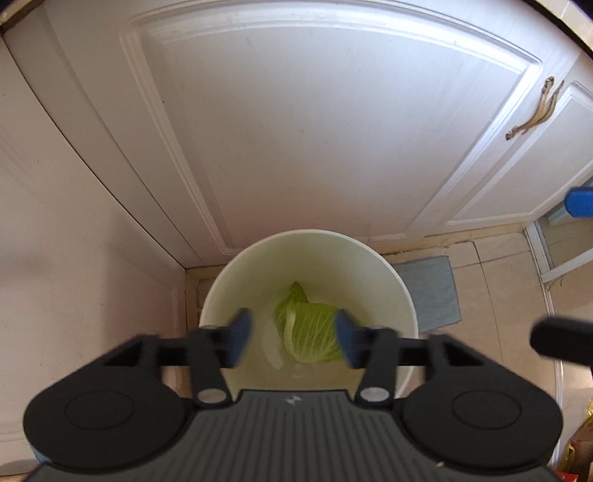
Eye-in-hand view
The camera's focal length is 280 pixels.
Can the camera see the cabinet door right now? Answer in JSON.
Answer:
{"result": true}
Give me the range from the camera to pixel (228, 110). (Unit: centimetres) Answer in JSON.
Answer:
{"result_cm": 26.1}
